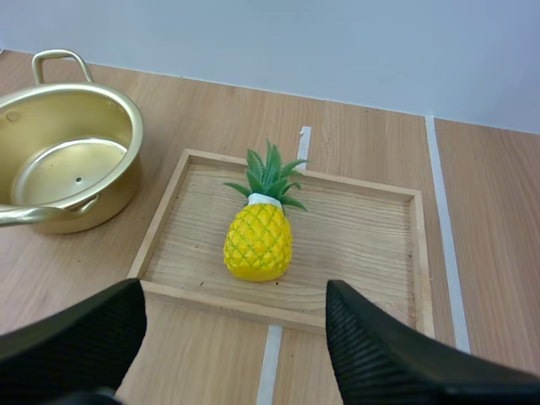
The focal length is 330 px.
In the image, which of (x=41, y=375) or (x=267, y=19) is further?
(x=267, y=19)

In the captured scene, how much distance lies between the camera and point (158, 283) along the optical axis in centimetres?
29.1

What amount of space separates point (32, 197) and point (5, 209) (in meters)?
0.12

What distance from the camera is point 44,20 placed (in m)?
0.43

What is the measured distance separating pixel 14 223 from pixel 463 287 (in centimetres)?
38.2

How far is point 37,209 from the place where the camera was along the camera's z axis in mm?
234

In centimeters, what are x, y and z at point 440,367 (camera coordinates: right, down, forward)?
(3.1, 3.0, 5.9)

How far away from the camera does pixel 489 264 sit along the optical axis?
0.33 m

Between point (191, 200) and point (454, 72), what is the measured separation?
1.129 feet

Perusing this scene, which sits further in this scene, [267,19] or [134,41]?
[134,41]

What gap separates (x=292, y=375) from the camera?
0.27 m

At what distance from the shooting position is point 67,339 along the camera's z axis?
0.245 feet

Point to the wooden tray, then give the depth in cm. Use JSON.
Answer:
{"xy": [363, 279], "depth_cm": 30.5}

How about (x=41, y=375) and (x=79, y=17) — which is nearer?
(x=41, y=375)

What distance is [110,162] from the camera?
1.195ft

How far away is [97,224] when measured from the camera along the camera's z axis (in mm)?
320

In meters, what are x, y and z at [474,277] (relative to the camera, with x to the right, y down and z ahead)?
(0.201, 0.071, 0.321)

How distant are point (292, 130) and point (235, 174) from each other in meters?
0.10

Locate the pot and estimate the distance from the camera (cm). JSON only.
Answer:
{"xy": [63, 152], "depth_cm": 36.6}

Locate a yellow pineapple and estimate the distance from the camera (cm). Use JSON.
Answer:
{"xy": [259, 239], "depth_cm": 25.6}
